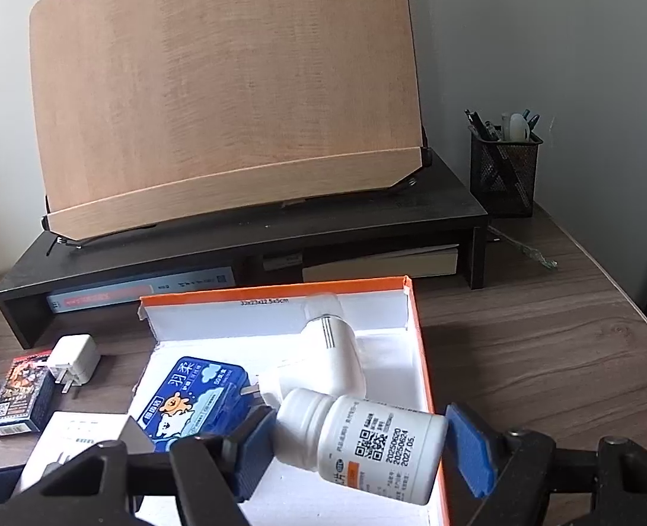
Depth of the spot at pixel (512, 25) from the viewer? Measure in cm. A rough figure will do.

~47 cm

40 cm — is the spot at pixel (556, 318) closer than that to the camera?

yep

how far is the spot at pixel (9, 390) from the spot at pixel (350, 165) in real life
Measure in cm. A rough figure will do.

~38 cm

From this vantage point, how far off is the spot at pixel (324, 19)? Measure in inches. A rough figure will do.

~14 in

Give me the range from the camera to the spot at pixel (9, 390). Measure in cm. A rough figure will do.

~32 cm

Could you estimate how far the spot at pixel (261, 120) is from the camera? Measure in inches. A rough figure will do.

~15 in

